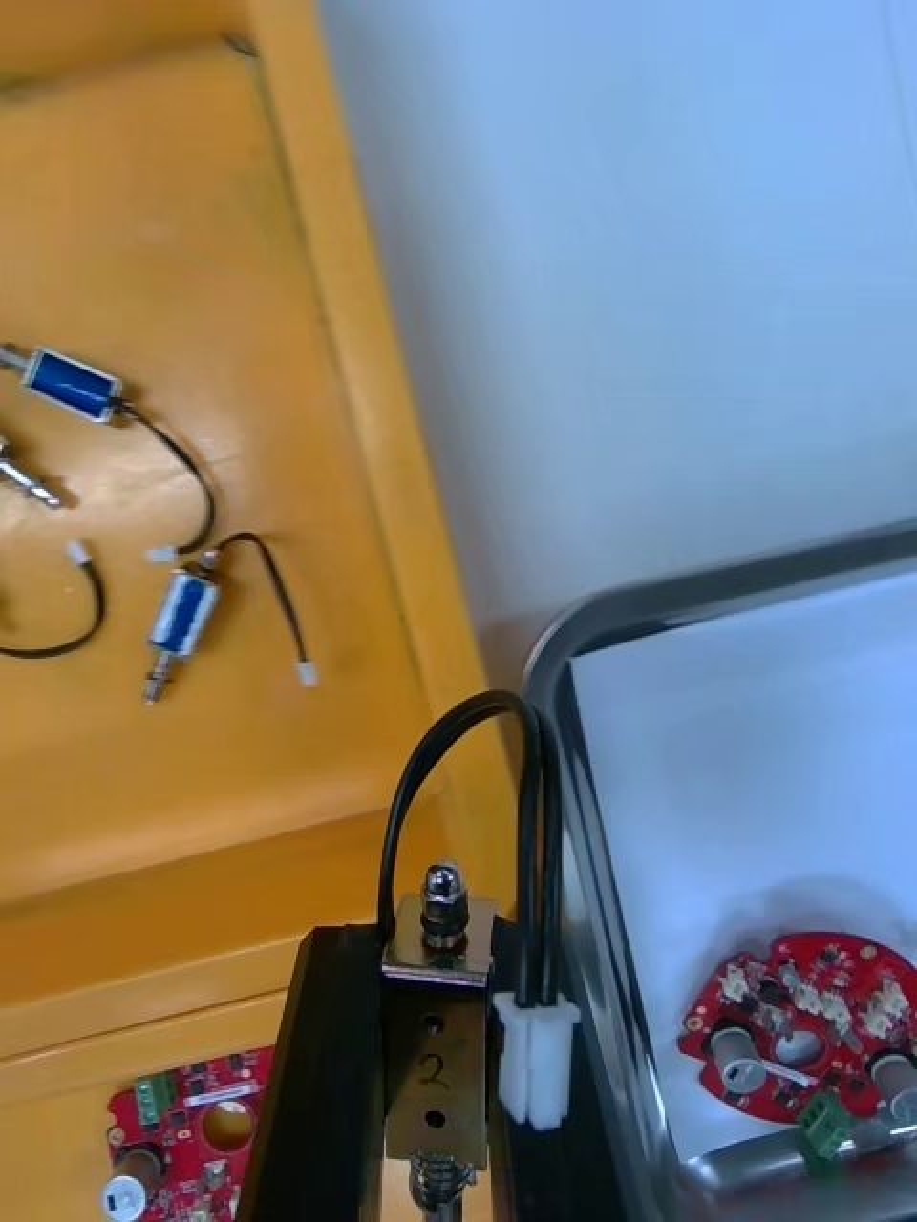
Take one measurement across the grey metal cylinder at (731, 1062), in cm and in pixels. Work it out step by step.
Actual size ~ 1.5 cm
Edge pixels: (719, 1069), (755, 1052)
Size in pixels = sqrt((755 - 719)**2 + (1069 - 1052)**2) = 40 px
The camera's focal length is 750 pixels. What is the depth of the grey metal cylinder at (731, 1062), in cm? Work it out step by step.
Distance = focal length * actual size / size in pixels = 750 * 1.5 / 40 = 28.1 cm
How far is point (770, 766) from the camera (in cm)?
27.8
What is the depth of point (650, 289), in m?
0.261
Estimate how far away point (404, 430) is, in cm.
19.7
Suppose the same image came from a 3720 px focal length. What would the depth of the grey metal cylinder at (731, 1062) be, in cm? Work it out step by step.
Distance = focal length * actual size / size in pixels = 3720 * 1.5 / 40 = 139.5 cm
